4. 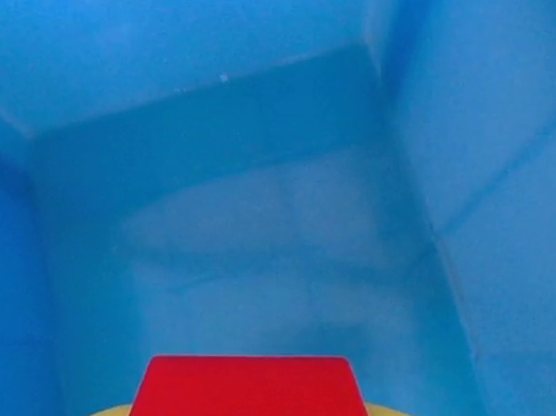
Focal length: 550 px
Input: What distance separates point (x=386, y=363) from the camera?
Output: Around 6.5 inches.
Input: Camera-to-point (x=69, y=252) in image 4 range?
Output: Around 7.1 inches.
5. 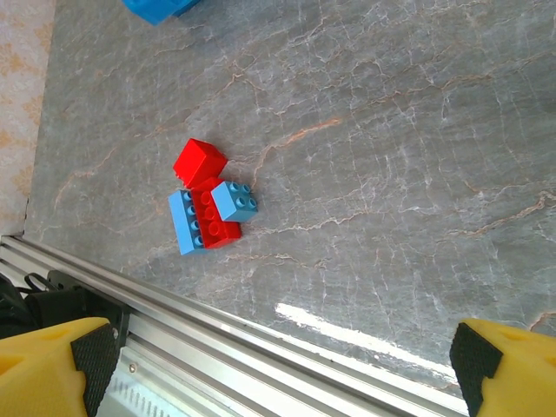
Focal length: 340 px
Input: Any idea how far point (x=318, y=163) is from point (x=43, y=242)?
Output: Around 19.8 inches.
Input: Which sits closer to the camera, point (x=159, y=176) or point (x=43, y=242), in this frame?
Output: Point (x=159, y=176).
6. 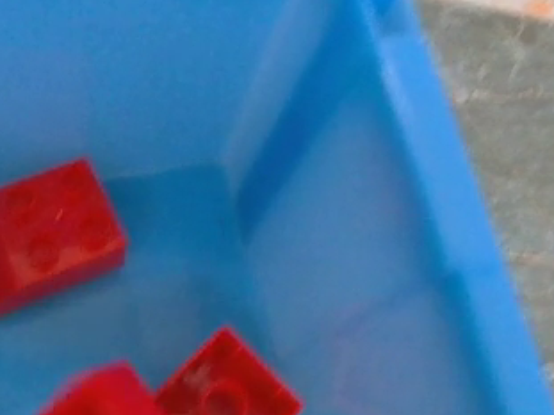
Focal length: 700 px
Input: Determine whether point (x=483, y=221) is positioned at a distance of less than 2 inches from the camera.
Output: Nope.
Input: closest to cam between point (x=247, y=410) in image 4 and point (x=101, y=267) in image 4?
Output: Point (x=247, y=410) in image 4.
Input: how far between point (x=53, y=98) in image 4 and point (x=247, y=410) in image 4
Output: Around 5.5 inches.
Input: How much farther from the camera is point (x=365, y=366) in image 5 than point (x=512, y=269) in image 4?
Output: 5.3 inches.
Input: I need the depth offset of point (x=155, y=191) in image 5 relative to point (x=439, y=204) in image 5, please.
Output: Around 6.6 inches.
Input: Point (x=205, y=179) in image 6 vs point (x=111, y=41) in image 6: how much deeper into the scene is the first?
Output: Around 2.9 inches.
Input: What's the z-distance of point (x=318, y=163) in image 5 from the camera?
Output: Around 11.7 inches.
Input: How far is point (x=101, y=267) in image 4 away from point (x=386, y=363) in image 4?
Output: Around 3.8 inches.
